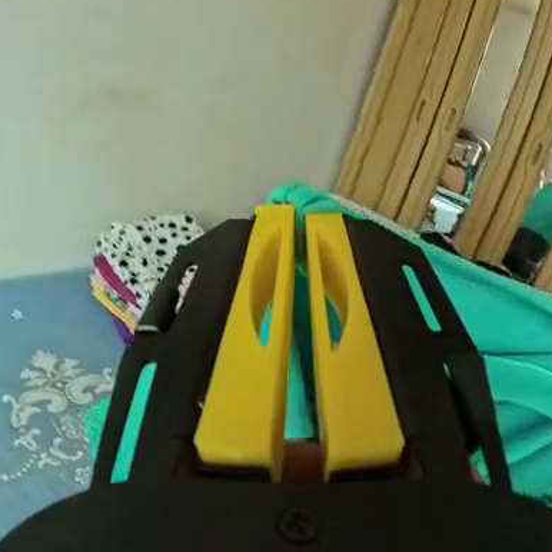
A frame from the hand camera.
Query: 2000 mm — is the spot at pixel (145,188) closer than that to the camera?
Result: yes
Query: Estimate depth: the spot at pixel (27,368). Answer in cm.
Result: about 75.2 cm
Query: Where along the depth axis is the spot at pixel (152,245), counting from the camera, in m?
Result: about 0.981 m
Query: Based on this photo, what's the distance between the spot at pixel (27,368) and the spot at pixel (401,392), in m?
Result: about 0.888 m
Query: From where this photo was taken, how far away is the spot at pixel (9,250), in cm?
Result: about 90.5 cm
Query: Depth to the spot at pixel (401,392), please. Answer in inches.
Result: about 2.8 in
